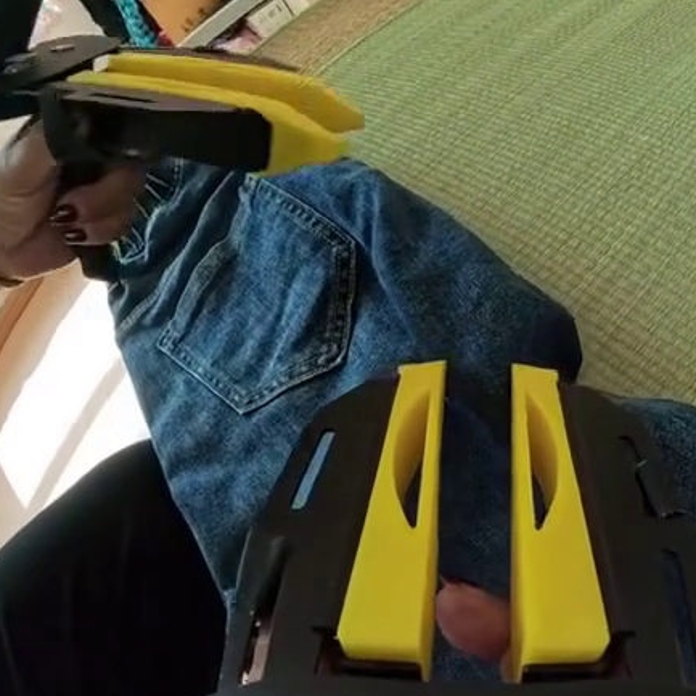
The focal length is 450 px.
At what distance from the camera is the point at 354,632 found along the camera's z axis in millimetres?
60

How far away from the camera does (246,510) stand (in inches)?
10.62

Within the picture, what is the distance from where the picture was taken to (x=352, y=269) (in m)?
0.286

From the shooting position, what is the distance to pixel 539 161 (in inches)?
12.42

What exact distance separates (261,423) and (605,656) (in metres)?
0.265

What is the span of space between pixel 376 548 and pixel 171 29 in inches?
103.01

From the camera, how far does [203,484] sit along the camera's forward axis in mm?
296

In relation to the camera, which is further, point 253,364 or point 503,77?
point 503,77

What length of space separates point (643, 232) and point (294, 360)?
243 millimetres

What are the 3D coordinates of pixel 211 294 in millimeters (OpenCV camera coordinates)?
(-110, -42, 360)

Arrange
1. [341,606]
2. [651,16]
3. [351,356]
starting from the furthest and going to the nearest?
[651,16]
[351,356]
[341,606]

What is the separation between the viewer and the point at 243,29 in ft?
6.306

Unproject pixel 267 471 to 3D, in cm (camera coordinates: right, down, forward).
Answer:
(-5.2, 7.5, 27.6)

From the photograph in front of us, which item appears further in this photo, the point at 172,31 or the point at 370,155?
the point at 172,31

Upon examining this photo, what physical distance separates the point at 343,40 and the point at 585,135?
0.466 metres

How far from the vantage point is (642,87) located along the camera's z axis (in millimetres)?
300

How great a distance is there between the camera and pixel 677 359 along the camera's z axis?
201 millimetres

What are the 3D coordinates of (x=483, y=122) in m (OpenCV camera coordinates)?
(0.111, -0.206, 0.369)

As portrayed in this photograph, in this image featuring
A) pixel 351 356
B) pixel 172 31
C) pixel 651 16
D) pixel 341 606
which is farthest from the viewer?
pixel 172 31

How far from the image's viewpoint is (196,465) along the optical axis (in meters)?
0.306

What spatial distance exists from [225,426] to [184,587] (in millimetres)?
124

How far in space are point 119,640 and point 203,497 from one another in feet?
0.424

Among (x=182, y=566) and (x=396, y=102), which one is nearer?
(x=182, y=566)
